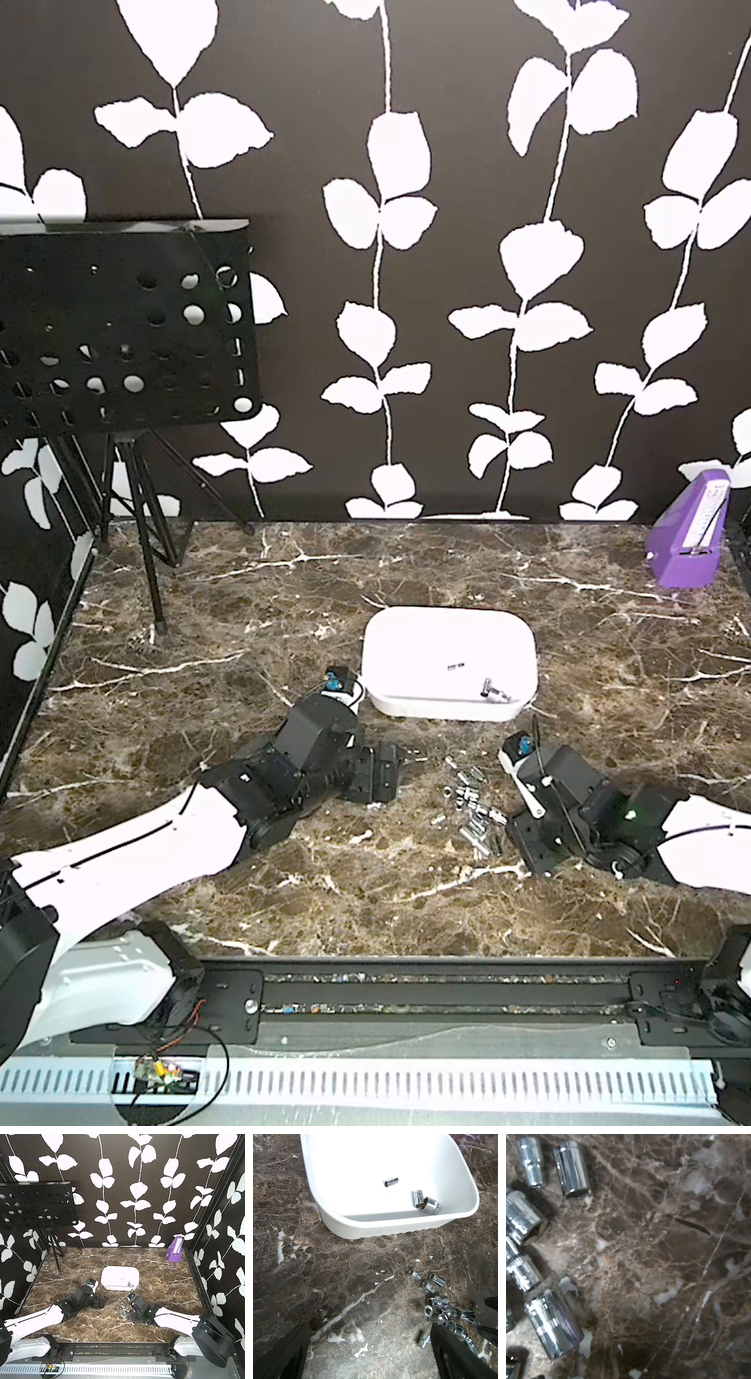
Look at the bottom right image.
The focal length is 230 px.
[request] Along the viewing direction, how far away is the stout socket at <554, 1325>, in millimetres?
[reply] The stout socket at <554, 1325> appears at a camera distance of 95 mm.
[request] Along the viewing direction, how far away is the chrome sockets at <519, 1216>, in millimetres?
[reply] The chrome sockets at <519, 1216> appears at a camera distance of 97 mm.
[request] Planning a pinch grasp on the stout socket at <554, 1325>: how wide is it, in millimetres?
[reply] Width-wise, the stout socket at <554, 1325> comes in at 16 mm.
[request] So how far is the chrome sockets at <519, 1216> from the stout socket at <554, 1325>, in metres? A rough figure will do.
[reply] The estimated distance from the stout socket at <554, 1325> to the chrome sockets at <519, 1216> is 0.04 m.
